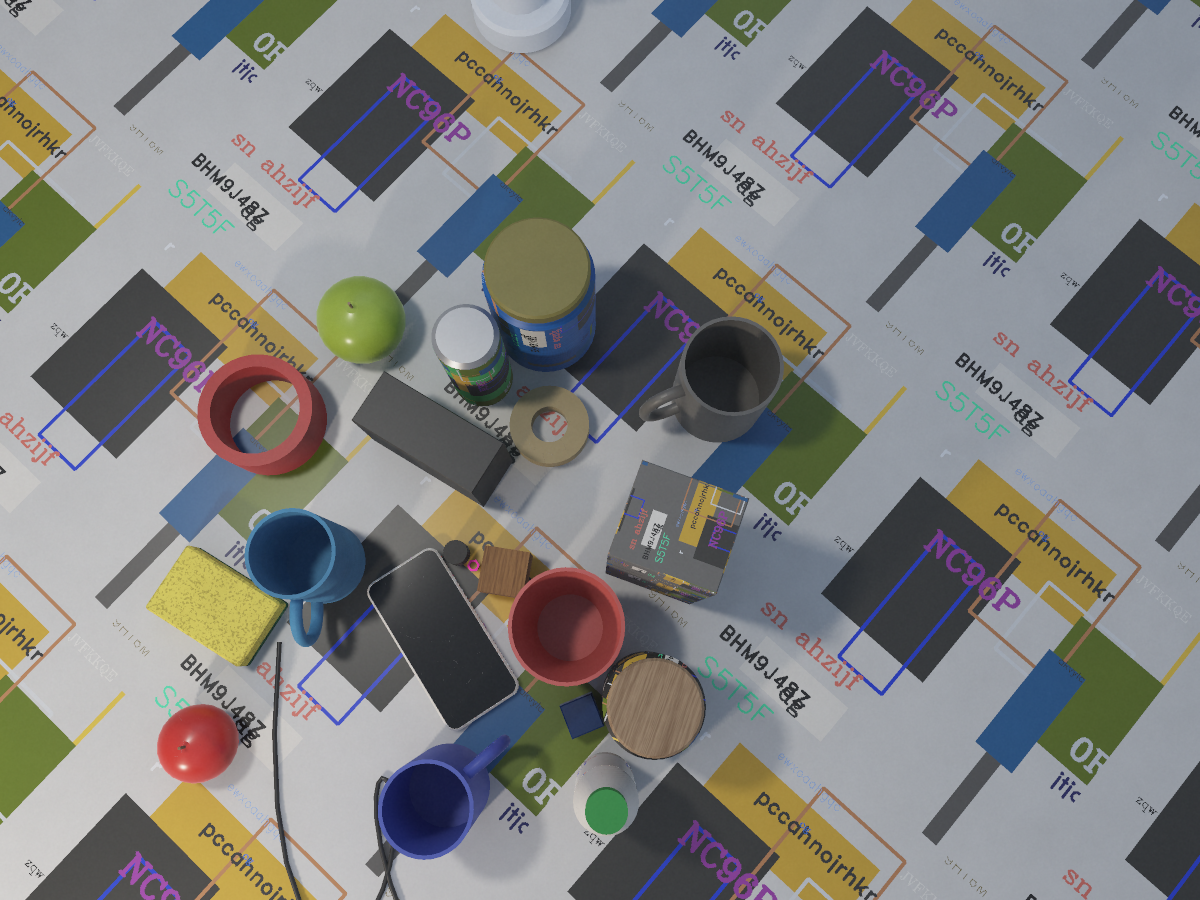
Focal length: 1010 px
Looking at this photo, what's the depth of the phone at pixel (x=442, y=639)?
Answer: 86.2 cm
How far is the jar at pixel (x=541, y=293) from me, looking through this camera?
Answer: 77.0 cm
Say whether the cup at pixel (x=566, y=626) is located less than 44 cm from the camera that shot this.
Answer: no
